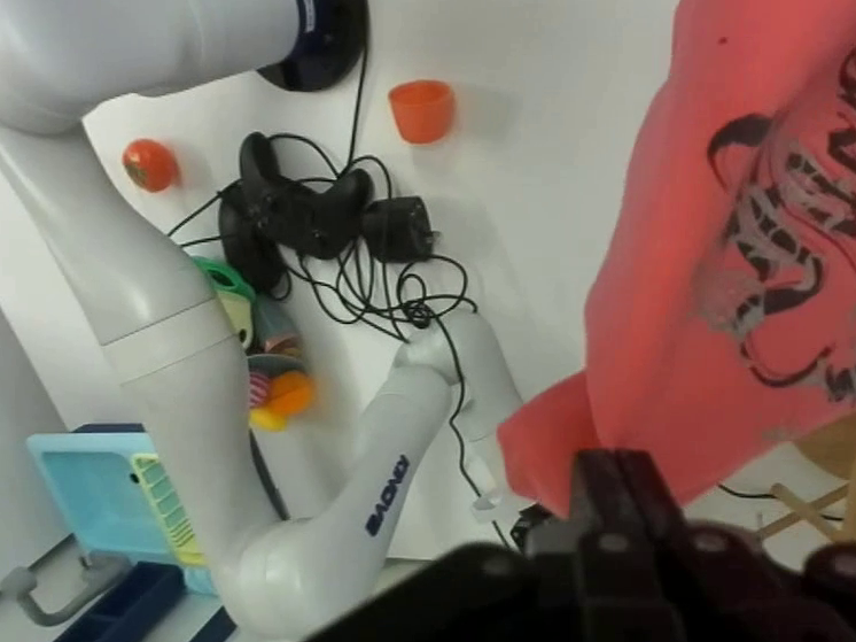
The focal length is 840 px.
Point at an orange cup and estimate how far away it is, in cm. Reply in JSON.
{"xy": [421, 100], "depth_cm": 77.0}
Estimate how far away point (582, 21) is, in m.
0.70
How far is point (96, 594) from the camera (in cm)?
123.6
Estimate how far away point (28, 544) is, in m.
1.45
